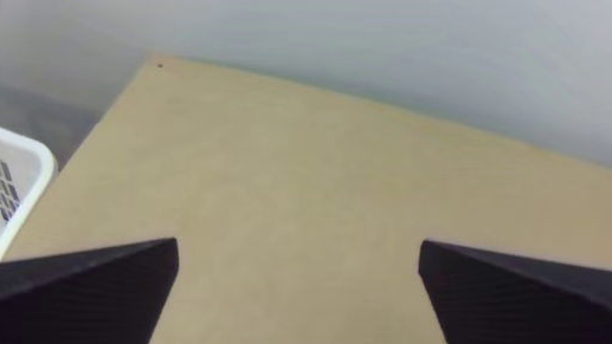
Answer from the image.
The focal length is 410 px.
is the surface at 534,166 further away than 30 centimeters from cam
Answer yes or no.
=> Yes.
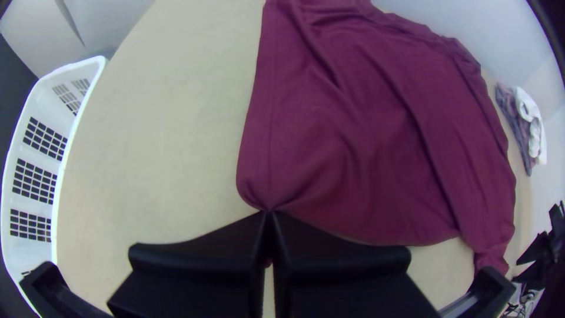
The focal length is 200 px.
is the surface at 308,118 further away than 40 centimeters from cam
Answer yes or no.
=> No.
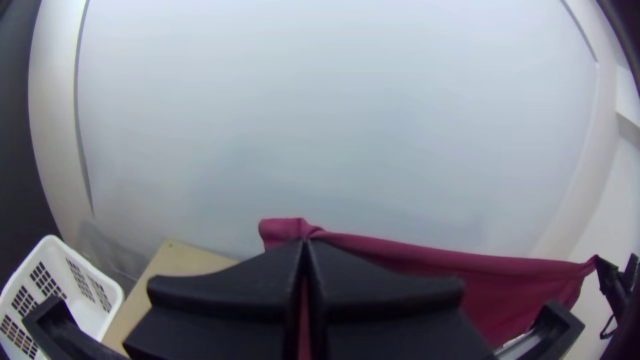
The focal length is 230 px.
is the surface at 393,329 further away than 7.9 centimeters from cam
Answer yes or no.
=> No.
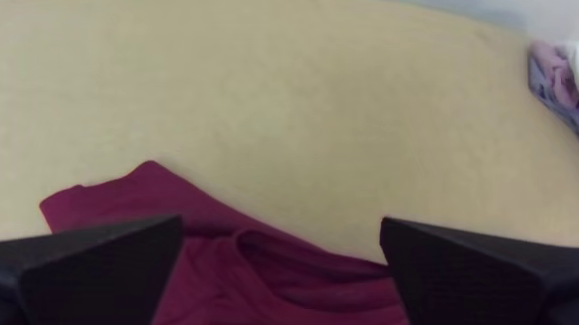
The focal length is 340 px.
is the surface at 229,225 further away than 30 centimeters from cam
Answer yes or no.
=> No.
